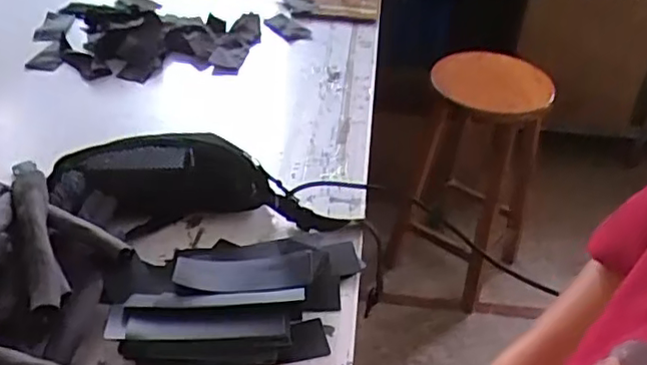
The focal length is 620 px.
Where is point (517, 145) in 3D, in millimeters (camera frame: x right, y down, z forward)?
(467, -88, 1496)

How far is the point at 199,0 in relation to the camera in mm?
1393

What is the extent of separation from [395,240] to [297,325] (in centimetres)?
122.5

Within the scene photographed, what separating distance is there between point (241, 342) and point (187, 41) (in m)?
0.723

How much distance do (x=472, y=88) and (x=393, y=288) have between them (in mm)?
693

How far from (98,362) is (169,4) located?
0.929m

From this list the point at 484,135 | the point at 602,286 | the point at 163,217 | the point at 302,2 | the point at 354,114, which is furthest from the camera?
the point at 484,135

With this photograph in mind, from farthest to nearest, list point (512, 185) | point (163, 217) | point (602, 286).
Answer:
1. point (512, 185)
2. point (163, 217)
3. point (602, 286)

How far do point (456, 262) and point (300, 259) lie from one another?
4.170 ft

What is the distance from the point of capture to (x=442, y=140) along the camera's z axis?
160.8cm

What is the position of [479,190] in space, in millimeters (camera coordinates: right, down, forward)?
(447, 22, 1784)

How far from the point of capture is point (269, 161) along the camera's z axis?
1.434 m

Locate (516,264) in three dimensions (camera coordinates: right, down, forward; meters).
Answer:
(0.573, 0.242, 1.844)

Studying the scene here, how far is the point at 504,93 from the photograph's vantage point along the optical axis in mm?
1363

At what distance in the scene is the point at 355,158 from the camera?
0.931m

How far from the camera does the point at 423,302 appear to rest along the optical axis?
1.731 m

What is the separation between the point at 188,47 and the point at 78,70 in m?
0.199

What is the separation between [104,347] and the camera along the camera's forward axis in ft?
2.039

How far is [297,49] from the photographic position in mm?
1219

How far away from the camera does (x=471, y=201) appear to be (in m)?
1.768

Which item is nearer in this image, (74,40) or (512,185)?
(74,40)

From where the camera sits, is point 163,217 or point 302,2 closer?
point 163,217

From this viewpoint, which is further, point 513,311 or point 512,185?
point 513,311
